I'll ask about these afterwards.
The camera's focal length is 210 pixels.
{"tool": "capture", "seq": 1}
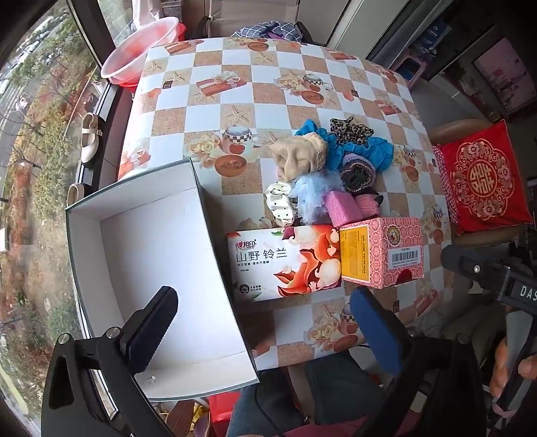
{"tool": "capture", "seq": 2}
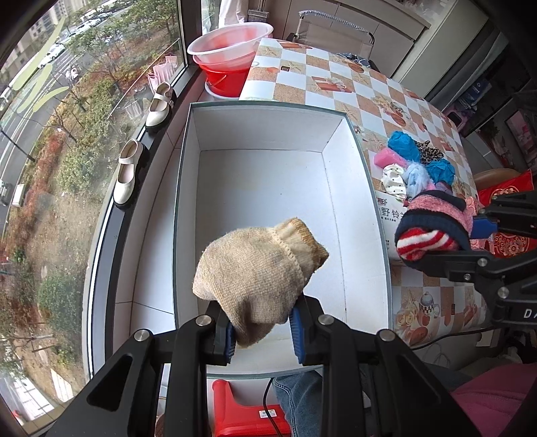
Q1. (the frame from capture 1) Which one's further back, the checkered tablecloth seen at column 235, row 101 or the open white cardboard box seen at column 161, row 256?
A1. The checkered tablecloth

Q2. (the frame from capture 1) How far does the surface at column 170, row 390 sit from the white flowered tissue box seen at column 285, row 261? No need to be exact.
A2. 0.25 meters

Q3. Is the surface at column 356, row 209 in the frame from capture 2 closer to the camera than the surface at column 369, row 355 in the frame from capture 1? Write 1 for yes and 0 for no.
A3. 1

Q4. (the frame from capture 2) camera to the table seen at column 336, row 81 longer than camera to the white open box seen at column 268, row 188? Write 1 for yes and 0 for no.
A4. 1

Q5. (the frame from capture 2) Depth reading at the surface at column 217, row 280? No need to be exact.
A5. 0.08 meters

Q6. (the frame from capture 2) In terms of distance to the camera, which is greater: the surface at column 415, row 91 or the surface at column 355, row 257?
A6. The surface at column 415, row 91

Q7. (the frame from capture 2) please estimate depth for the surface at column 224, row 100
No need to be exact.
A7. 0.89 meters

